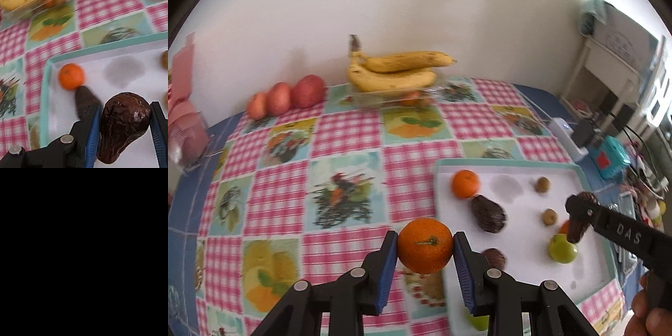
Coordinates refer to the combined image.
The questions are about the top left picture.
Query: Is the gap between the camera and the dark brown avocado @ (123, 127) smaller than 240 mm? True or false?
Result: True.
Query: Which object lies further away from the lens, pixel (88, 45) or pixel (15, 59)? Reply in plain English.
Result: That's pixel (15, 59).
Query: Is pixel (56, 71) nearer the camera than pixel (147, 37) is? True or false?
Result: False.
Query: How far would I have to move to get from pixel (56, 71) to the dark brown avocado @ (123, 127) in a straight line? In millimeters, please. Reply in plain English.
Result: Looks like 202 mm.
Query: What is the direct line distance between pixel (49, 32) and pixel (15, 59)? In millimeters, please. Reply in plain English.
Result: approx 93 mm
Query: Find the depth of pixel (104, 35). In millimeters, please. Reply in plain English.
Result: About 277 mm.
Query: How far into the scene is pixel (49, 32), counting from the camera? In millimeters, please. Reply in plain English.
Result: It's 331 mm away.
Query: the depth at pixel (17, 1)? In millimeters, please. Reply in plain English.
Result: It's about 327 mm away.
